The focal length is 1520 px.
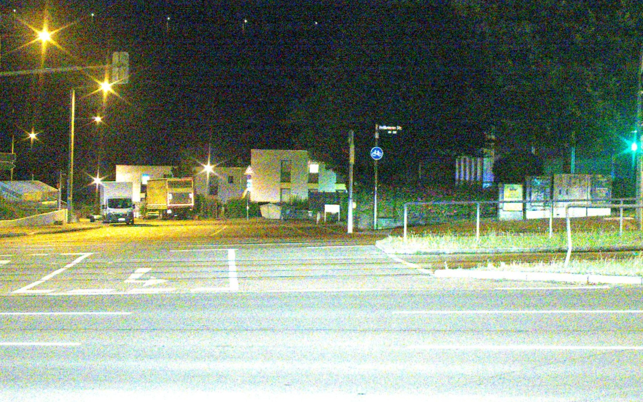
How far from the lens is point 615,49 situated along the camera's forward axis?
50.0 m

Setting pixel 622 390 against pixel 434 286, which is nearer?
pixel 622 390

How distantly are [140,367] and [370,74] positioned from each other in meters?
43.5

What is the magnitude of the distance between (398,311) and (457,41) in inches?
1540

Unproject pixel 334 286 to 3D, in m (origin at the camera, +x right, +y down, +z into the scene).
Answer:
(0.19, 1.18, 21.17)

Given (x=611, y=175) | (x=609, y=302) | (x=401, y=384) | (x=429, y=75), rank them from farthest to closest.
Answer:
(x=429, y=75), (x=611, y=175), (x=609, y=302), (x=401, y=384)

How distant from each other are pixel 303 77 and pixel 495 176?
59.2 ft

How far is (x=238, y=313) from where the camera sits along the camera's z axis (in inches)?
690

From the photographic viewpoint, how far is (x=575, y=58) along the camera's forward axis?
48.5m

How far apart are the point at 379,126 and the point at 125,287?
34.9 metres

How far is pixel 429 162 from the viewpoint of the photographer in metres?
57.1

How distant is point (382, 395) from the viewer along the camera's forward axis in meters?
11.1

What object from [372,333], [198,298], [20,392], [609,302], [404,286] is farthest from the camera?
[404,286]

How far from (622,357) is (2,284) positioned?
40.6 feet

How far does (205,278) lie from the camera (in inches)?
934

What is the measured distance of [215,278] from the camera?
23.7m

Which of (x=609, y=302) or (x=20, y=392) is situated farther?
(x=609, y=302)

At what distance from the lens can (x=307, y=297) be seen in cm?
1953

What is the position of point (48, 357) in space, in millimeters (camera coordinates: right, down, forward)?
(-2397, 1362, 13411)

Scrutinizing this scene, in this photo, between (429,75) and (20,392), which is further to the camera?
(429,75)

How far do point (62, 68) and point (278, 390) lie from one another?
39.1 m

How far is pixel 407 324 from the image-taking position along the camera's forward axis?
16381 mm

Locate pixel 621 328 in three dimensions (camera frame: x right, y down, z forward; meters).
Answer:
(3.09, 1.30, 15.68)
